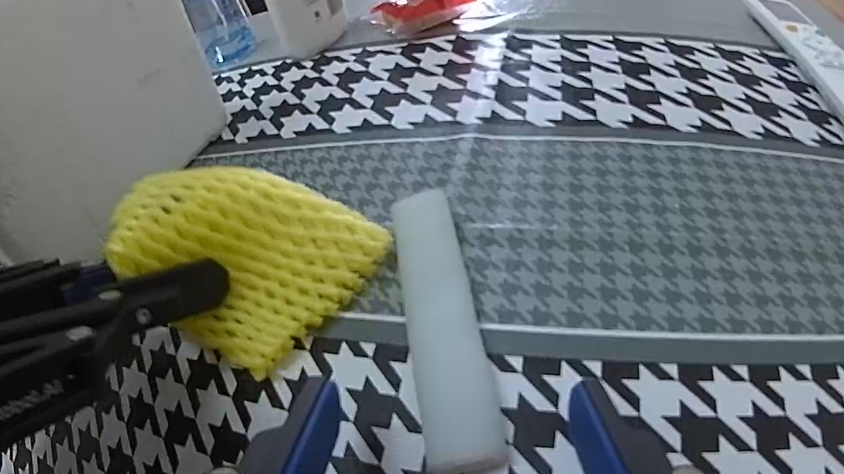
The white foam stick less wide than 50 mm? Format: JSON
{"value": true}
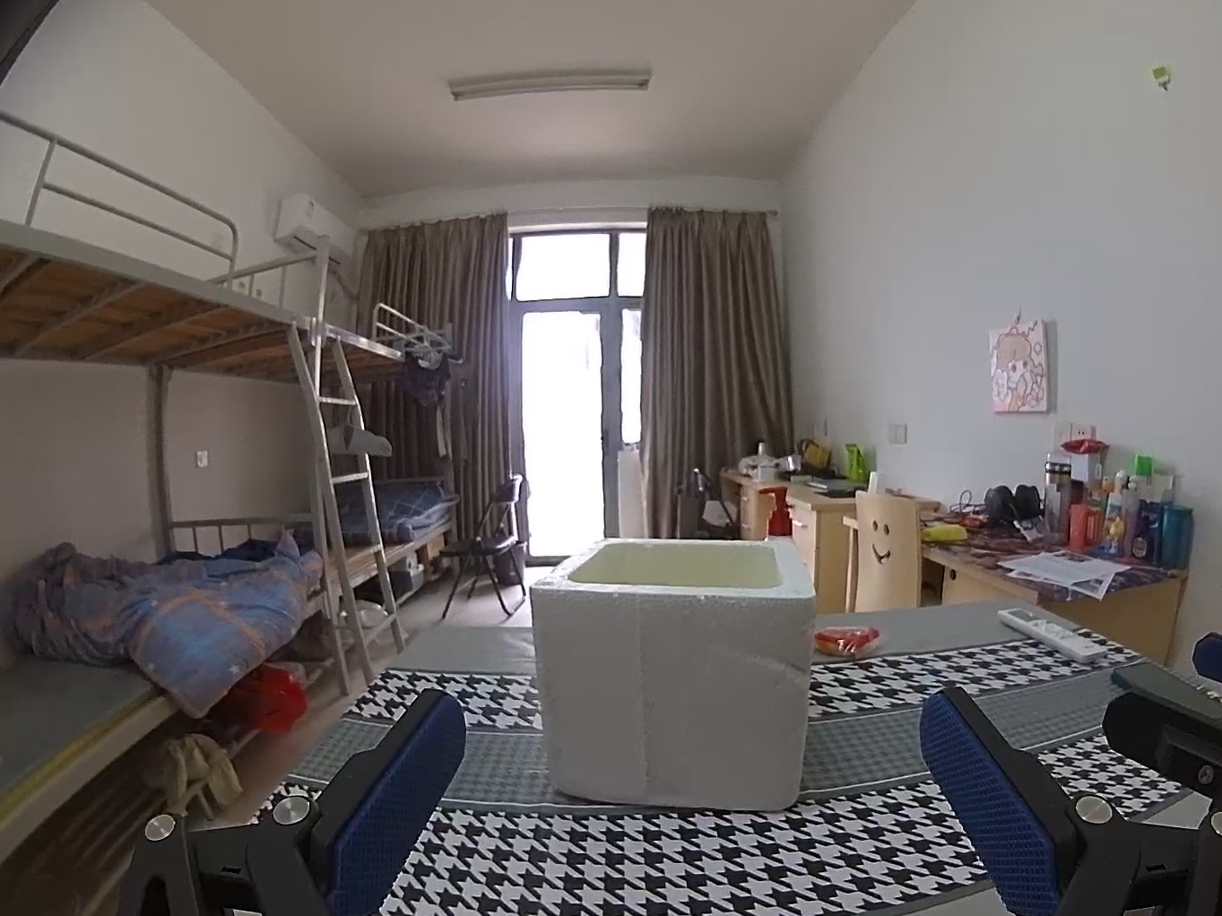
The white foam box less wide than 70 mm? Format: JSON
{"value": false}
